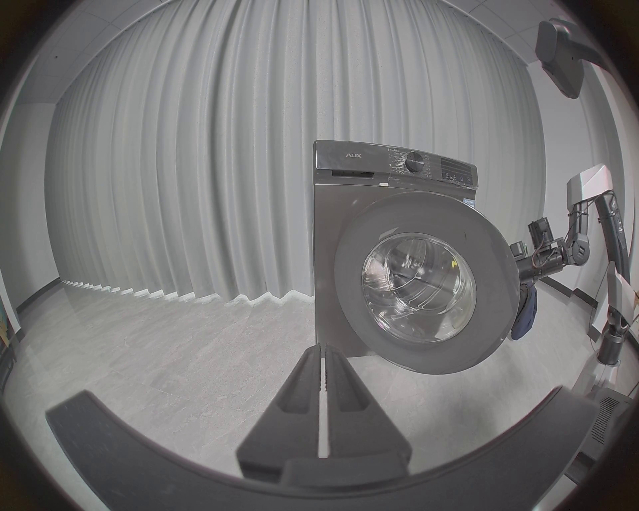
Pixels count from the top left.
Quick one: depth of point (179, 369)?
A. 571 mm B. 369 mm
A

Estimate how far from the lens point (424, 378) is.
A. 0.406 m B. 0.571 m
B

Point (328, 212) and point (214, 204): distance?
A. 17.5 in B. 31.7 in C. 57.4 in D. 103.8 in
B

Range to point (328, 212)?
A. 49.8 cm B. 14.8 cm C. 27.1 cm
A

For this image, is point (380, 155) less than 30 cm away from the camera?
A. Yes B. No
B

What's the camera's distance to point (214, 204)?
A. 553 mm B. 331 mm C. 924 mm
C

